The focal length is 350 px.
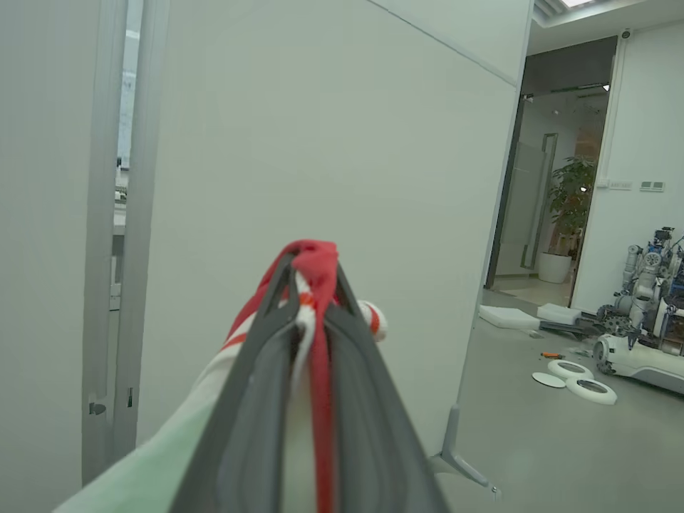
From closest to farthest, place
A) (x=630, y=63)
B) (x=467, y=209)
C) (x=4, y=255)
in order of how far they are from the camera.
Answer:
(x=4, y=255) < (x=467, y=209) < (x=630, y=63)

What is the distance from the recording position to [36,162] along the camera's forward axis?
0.391 metres

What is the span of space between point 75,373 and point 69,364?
0.68 inches

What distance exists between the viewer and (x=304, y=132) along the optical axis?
0.635 m

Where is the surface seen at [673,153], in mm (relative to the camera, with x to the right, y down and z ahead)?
(3093, -965, 3479)

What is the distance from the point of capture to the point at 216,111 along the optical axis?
526 millimetres

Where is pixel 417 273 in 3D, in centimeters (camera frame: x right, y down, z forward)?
(18.8, 4.2, 91.6)

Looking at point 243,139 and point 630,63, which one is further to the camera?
point 630,63

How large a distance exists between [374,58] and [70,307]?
70.7 centimetres

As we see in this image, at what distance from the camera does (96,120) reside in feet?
1.388

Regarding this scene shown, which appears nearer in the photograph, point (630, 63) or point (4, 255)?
point (4, 255)

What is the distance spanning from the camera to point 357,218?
75.8 centimetres

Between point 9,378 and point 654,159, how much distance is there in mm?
4857

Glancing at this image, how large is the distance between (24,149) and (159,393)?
1.361 ft

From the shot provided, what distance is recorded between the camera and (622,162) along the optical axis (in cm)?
381.4

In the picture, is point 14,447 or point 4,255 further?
point 14,447

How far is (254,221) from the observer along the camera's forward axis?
606mm

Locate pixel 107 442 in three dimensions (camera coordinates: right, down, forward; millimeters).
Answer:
(-372, 300, 512)

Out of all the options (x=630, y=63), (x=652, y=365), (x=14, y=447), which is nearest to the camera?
(x=14, y=447)

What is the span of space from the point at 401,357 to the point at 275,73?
727 millimetres

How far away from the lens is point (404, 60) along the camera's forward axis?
0.757 m

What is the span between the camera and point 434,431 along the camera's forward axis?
3.600 ft

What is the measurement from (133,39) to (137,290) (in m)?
0.358
